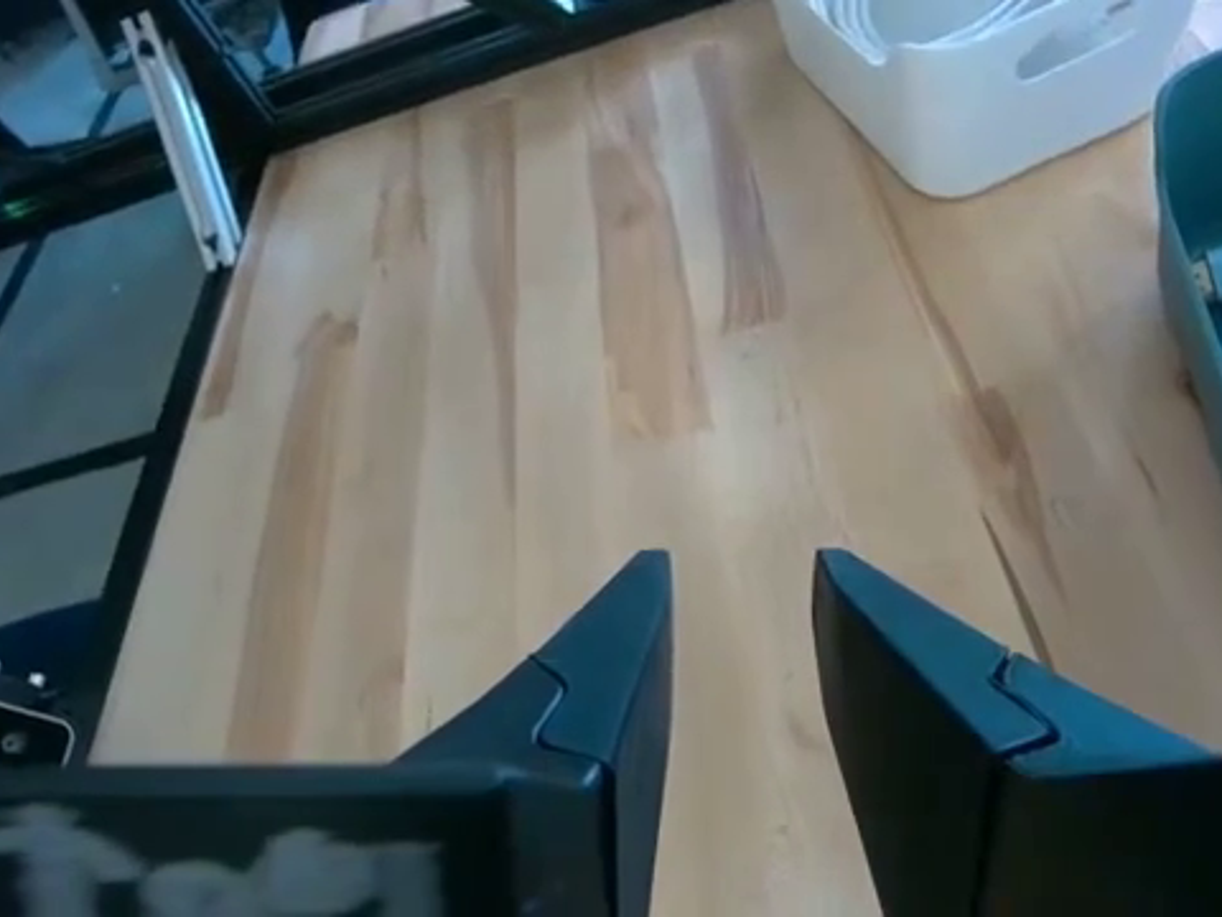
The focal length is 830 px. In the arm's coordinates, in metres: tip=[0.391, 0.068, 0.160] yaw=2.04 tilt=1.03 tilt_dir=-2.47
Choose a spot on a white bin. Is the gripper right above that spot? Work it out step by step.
White bin: at (976, 92)
Spot straight below the gripper: (900, 848)
Error right in the picture ≈ 0.077 m
Error up in the picture ≈ 0.263 m
Picture right, in the arm's axes = (cos(yaw), sin(yaw)) = (cos(2.04), sin(2.04)) = (-0.452, 0.892)
Picture up, in the arm's axes = (-sin(yaw), cos(yaw)) = (-0.892, -0.452)
Move = error right · picture right + error up · picture up = 0.077 · (-0.452, 0.892) + 0.263 · (-0.892, -0.452) = (-0.269, -0.050) m
Goal = tip + move = (0.391, 0.068) + (-0.269, -0.050) = (0.122, 0.018) m
Length of the move = √((-0.269)² + (-0.050)²) = 0.274 m
Lined up (within 0.02 m)? 0.274 ≥ 0.02, so no
